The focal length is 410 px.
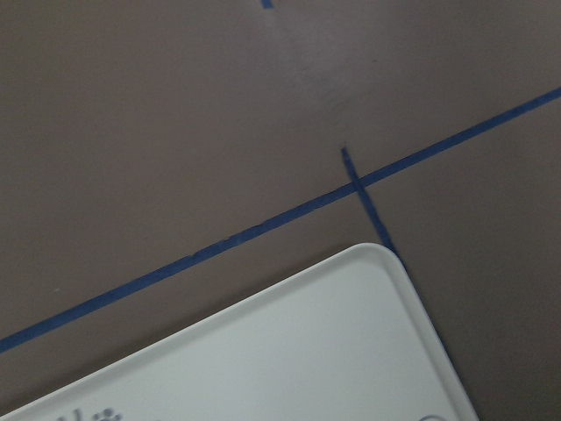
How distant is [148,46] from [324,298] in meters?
0.293

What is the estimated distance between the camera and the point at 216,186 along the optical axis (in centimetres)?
37.2

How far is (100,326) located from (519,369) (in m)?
0.369

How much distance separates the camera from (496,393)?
14.22 inches

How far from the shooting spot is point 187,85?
392 mm

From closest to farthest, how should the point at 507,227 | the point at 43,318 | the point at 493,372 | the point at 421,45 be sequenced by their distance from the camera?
1. the point at 43,318
2. the point at 493,372
3. the point at 507,227
4. the point at 421,45

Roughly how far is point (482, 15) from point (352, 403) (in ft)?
1.429

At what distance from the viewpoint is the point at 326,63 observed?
1.373 feet

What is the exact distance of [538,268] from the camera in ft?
1.299

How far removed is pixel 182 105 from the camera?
387mm

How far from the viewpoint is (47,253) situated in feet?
1.113

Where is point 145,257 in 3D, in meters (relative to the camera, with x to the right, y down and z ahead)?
(-0.116, 0.038, 0.349)

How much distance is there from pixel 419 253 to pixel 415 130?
127mm

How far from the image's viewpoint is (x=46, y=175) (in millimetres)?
354

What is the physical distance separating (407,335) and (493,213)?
153 millimetres

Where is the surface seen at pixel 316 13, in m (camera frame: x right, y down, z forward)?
(0.037, -0.211, 0.431)

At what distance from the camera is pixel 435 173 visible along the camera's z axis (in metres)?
0.405

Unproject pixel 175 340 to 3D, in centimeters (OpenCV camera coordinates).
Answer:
(-8.6, 10.4, 33.3)

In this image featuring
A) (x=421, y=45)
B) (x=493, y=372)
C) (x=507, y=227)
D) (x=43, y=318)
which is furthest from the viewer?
(x=421, y=45)

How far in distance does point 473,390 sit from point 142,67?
1.395 feet

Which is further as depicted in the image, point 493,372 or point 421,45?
point 421,45

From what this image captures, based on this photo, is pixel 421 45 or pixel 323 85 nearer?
pixel 323 85

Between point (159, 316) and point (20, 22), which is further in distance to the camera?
point (20, 22)
